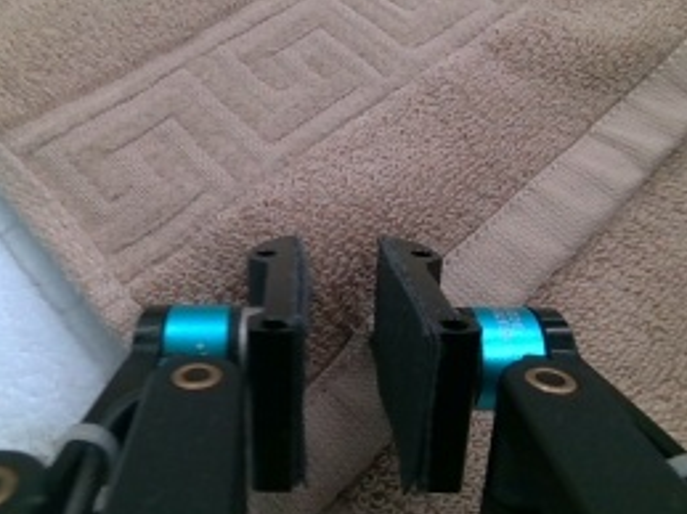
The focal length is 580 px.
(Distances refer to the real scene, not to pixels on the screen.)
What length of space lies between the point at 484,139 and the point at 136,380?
10.2 cm

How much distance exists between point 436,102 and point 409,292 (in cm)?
7.8

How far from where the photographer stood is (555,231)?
12.5 centimetres

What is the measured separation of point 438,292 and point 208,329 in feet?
0.109

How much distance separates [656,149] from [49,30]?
0.497 feet

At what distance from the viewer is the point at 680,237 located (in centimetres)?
13.3

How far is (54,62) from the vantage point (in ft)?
0.419

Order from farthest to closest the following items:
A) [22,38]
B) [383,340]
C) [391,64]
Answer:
[391,64]
[22,38]
[383,340]

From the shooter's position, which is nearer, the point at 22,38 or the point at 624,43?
the point at 22,38

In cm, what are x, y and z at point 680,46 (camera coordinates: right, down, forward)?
(9.7, -6.1, 17.7)

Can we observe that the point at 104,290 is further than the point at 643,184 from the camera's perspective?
No

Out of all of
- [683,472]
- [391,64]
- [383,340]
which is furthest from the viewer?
[391,64]

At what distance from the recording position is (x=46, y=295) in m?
0.110

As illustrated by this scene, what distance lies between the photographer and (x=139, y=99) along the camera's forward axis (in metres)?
0.127

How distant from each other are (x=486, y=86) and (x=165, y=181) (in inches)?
3.50

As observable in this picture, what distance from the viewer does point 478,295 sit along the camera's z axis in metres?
0.110

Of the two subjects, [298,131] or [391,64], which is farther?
[391,64]

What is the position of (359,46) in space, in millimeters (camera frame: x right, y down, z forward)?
(4, -57, 158)

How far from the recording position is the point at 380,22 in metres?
0.165

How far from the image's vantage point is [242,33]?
0.151 meters

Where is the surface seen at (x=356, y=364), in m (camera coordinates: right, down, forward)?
(0.002, 0.018, 0.099)

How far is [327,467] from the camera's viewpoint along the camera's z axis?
0.292 feet

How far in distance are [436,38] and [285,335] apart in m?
0.122
